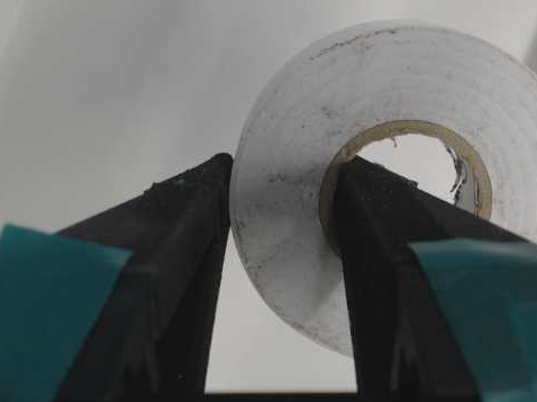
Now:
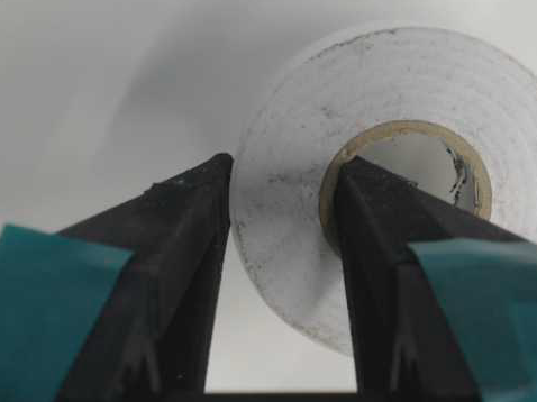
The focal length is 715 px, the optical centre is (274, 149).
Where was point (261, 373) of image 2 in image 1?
[221, 348]
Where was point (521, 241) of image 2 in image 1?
on the gripper
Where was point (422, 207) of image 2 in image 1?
on the gripper
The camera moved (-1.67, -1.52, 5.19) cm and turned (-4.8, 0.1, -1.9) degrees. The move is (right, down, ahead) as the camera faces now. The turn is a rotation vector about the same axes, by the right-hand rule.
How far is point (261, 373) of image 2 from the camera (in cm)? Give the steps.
Match in image 1: (221, 348)
Lens distortion: small
With the camera's turn undone = (221, 348) rotated by (4.8, -0.1, 1.9) degrees = (215, 283)
Shift in y = 283 - 373 = -90 px
Pixels from centre = 283 - 149 = 134 px
Depth = (focal length × move down - pixels from centre × move ahead) / shift = (715 × (-1.52) - 134 × 5.19) / (-90) = (-1086.8 - 695.46) / (-90) = -1782.26 / (-90) = 19.8 cm
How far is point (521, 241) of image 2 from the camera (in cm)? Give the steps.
Match in image 1: it moves with the camera, so can't triangulate
Estimated depth ≈ 10.5 cm
